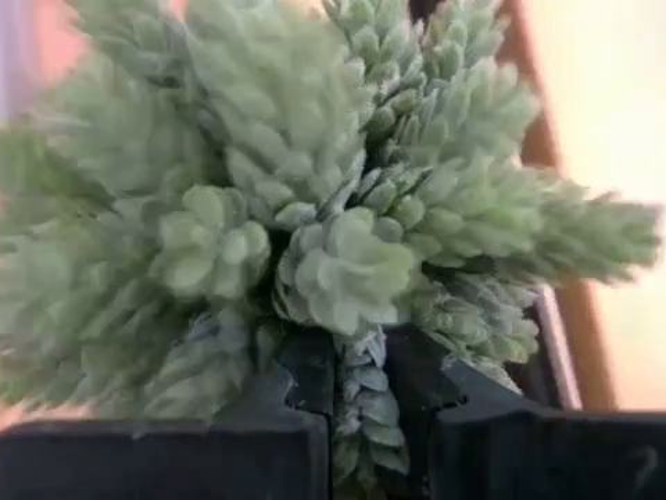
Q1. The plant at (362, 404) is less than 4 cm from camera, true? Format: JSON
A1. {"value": false}

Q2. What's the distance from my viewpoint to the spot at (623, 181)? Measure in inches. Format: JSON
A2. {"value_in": 11.1}

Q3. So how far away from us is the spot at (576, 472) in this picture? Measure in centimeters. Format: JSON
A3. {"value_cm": 3.7}

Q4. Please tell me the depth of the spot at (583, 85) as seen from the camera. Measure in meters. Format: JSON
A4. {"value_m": 0.274}

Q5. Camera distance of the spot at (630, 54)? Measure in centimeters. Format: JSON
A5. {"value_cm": 29.0}

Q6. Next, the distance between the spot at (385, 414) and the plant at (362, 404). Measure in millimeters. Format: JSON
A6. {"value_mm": 4}

